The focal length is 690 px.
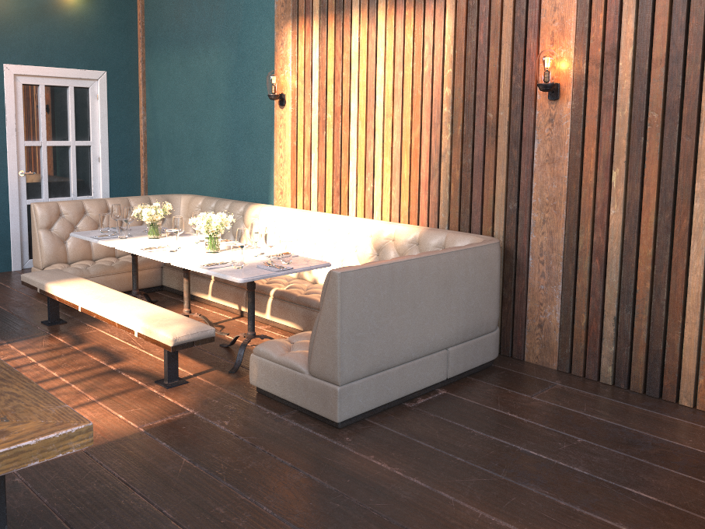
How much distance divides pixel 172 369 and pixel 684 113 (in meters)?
3.38

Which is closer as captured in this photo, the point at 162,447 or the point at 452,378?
the point at 162,447

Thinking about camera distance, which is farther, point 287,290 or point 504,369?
point 287,290

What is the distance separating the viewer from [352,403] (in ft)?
12.2

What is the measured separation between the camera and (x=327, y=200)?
6.04 metres

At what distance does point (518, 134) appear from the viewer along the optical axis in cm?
465

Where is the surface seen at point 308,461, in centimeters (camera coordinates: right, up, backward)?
(-21, -94, -338)

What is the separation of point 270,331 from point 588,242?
8.12 ft

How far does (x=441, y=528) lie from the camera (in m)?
2.86

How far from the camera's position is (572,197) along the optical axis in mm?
4444

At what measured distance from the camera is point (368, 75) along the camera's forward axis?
5.52m

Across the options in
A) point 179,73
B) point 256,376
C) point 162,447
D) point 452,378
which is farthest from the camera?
point 179,73

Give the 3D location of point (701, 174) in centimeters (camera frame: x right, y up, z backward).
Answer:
(197, 51, -389)

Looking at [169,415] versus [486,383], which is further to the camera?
[486,383]

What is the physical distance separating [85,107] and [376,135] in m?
4.02

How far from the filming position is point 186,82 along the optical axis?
24.5ft

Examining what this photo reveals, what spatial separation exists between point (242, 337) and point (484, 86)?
2.45 m

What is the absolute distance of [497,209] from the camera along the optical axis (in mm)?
4848

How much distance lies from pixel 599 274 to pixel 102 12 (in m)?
6.23

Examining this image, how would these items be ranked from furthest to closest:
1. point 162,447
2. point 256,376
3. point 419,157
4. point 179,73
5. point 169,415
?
point 179,73
point 419,157
point 256,376
point 169,415
point 162,447

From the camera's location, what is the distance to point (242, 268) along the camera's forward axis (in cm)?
447

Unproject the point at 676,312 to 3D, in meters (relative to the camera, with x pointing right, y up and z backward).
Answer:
(1.89, -0.28, -4.10)

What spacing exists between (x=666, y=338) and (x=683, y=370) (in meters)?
0.20
